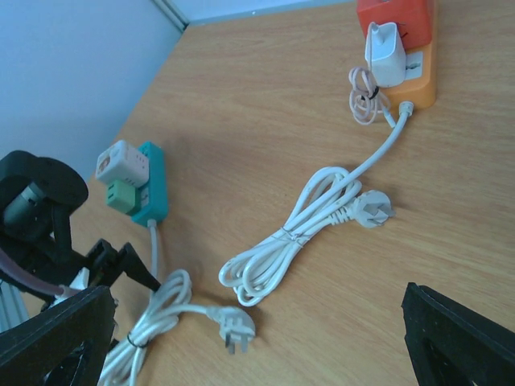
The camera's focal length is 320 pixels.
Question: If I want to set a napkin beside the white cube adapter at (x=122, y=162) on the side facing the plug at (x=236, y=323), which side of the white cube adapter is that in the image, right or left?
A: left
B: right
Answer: B

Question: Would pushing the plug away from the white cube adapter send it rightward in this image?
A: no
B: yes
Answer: B

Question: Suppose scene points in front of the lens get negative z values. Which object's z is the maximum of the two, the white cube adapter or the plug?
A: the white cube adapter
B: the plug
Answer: B

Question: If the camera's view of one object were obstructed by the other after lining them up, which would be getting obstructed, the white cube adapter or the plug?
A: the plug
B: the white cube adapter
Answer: B

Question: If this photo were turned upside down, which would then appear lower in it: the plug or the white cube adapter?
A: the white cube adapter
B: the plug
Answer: A

